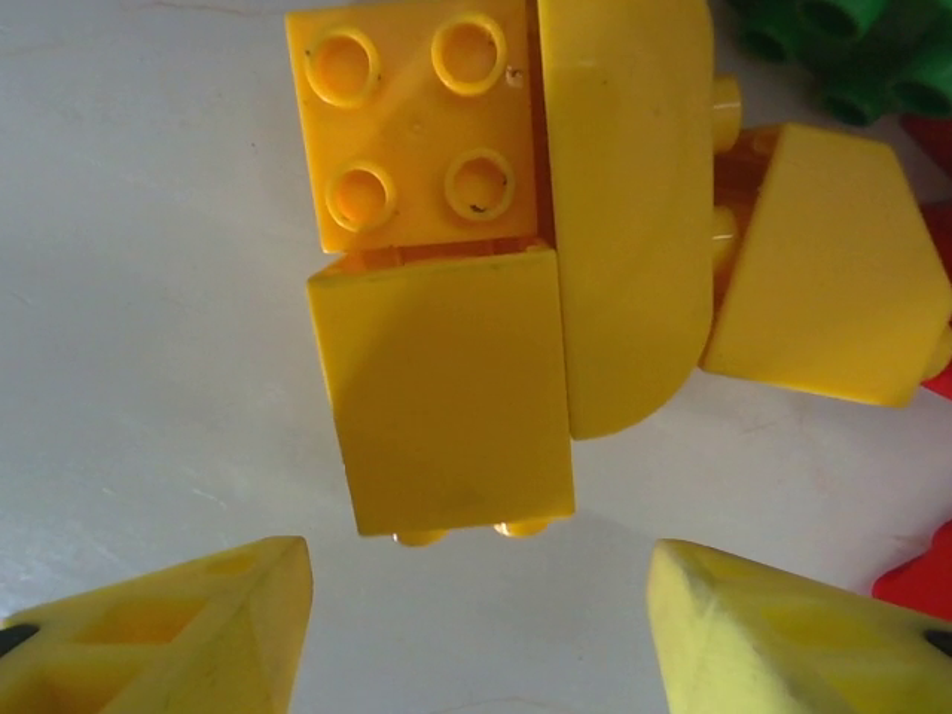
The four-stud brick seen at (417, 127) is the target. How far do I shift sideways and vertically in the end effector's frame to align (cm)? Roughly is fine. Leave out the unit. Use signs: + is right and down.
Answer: (-1, -6)
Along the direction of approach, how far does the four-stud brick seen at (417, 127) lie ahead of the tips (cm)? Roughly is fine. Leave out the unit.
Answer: 1
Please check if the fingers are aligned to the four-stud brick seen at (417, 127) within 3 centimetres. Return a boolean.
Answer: false
